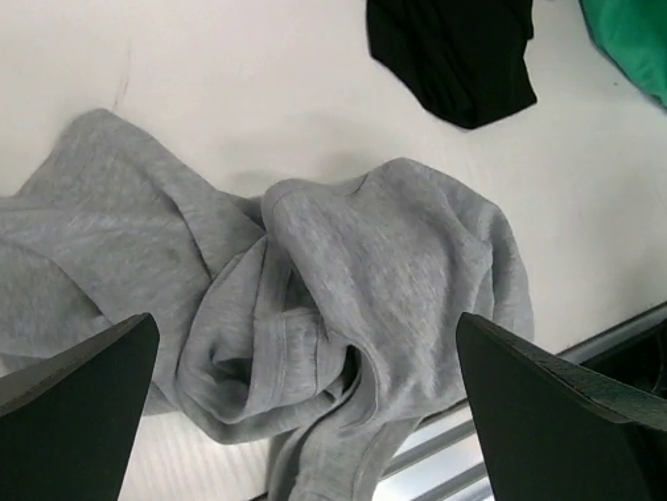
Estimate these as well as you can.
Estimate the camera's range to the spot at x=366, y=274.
22.8 cm

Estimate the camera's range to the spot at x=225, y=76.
30.1 cm

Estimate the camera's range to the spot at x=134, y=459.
25.7 cm

